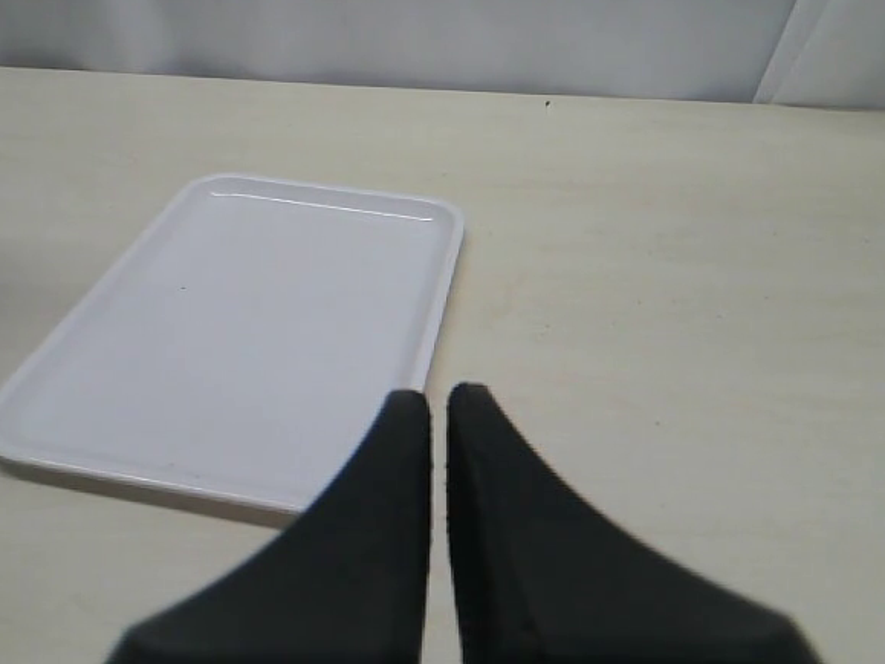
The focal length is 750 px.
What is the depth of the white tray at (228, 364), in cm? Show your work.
True span ≈ 19.6 cm
Opposite edges: (78, 305), (427, 368)
Span in the image = √((427 − 78)² + (368 − 305)²) = 355 px
Distance from the camera = focal length × true span / span in the image = 750 × 19.6 / 355 = 41.4 cm
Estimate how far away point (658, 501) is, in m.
0.329
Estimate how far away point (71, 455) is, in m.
0.342
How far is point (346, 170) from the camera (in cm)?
56.4
